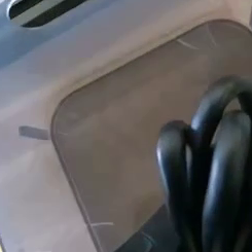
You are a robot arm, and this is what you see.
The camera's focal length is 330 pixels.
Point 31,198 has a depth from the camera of 186 millimeters.
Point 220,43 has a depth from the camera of 172 millimeters.
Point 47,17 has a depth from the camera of 192 millimeters.
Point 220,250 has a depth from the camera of 69 millimeters.
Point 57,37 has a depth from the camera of 194 millimeters.
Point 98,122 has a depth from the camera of 187 millimeters.
